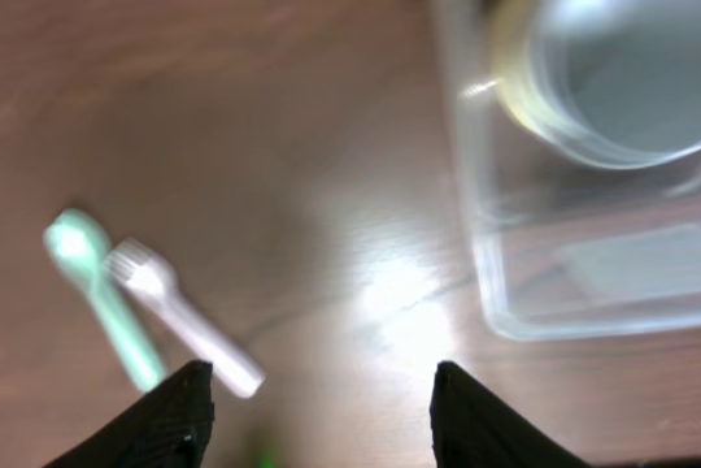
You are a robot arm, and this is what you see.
Operator: How far laterally do the gripper fingers have to travel to be aligned with the teal spoon? Use millimetres.
Robot: 183 millimetres to the left
Operator: Depth reading at the teal spoon? Use millimetres.
Robot: About 322 millimetres
